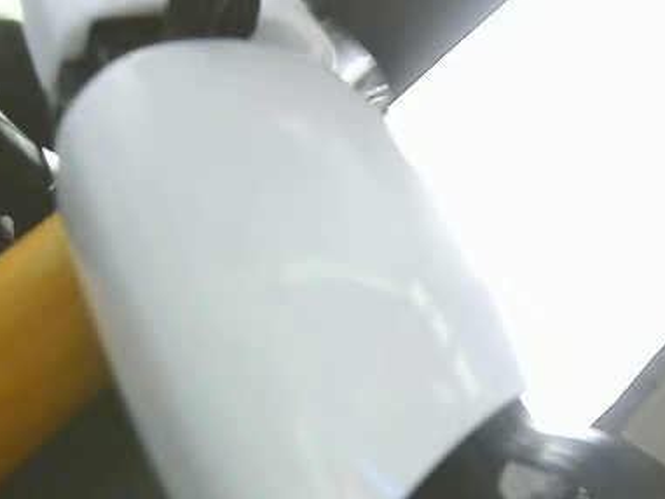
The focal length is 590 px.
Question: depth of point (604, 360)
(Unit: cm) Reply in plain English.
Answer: Point (604, 360) sits 64.6 centimetres from the camera.

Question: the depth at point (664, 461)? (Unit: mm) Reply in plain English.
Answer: Point (664, 461) appears at a camera distance of 1782 millimetres.

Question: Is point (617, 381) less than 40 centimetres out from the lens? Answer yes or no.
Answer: No

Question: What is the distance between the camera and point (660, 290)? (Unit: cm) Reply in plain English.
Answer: Point (660, 290) sits 64.1 centimetres from the camera.

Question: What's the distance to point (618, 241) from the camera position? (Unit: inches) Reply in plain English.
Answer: From the lens, point (618, 241) is about 22.3 inches away.

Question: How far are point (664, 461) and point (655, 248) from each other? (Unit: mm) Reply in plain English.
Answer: Measured in 3D, the distance from point (664, 461) to point (655, 248) is 1551 millimetres.

